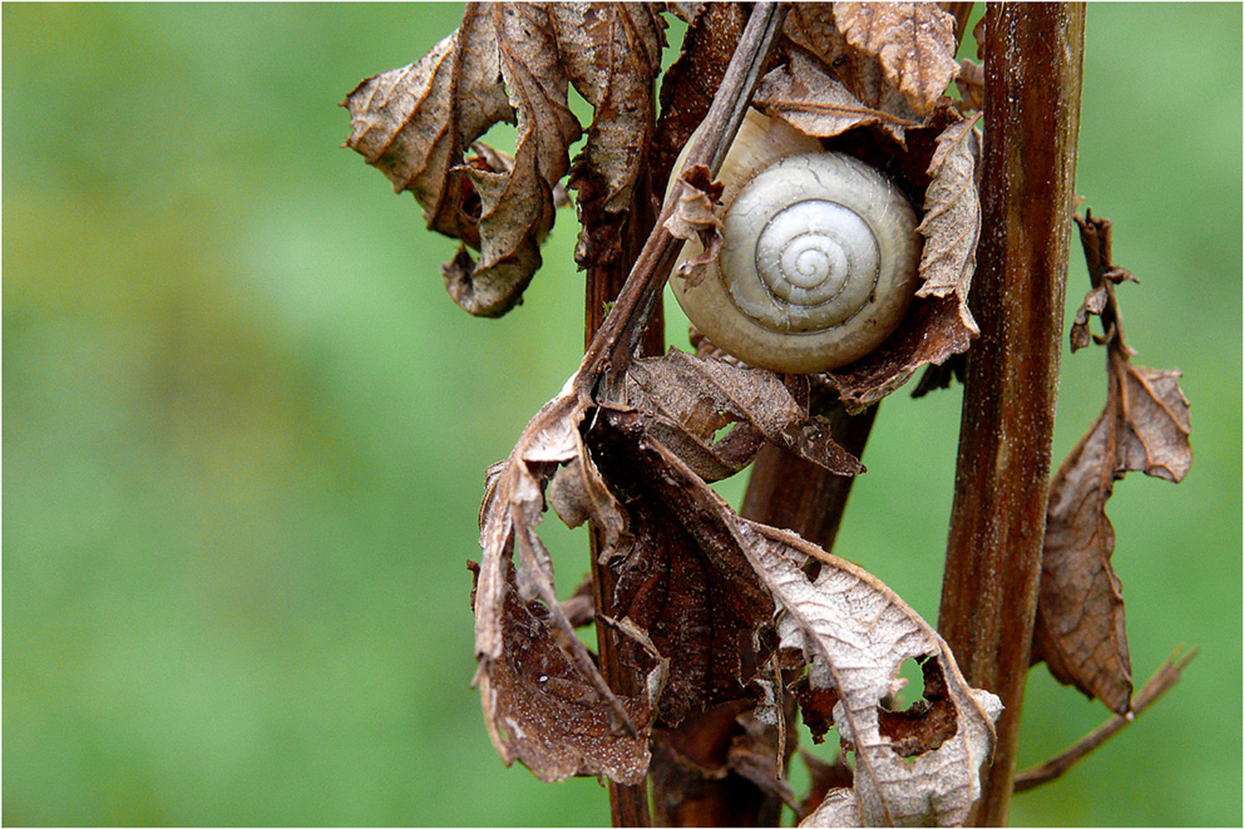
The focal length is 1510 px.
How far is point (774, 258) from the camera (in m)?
0.095
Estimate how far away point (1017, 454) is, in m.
0.098
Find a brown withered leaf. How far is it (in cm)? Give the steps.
Pixel: (830, 636)
Opposite edges: (612, 410), (977, 794)
Span in pixels = √((977 − 612)² + (794 − 410)²) = 530 px
Real span ≈ 3.2 cm
Distance = focal length × real span / span in pixels = 1510 × 3.2 / 530 = 9.1 cm
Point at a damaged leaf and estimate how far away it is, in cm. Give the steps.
Pixel: (1086, 494)
Opposite edges: (1082, 690), (1109, 223)
Span in pixels = √((1109 − 1082)² + (690 − 223)²) = 468 px
Real span ≈ 3.4 cm
Distance = focal length × real span / span in pixels = 1510 × 3.4 / 468 = 11.0 cm
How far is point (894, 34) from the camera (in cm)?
9.0
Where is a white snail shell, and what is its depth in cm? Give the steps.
Pixel: (801, 253)
Opposite edges: (794, 371), (809, 138)
Span in pixels = √((809 − 794)² + (371 − 138)²) = 233 px
Real span ≈ 1.5 cm
Distance = focal length × real span / span in pixels = 1510 × 1.5 / 233 = 9.7 cm
